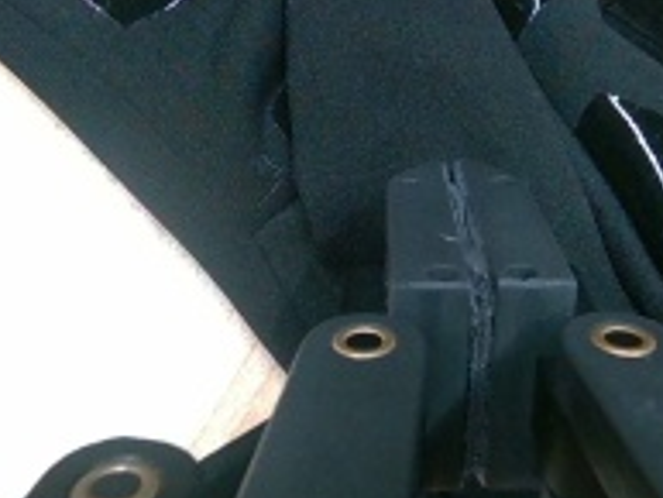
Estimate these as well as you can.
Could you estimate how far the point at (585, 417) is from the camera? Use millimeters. 65 millimeters.
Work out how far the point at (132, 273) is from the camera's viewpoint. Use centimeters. 11.4 centimeters.
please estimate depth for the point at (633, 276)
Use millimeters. 107 millimeters.
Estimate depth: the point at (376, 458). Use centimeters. 6.0 centimeters.
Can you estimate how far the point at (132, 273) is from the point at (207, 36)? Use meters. 0.039 meters.
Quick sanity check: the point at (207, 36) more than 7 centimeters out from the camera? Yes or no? Yes.
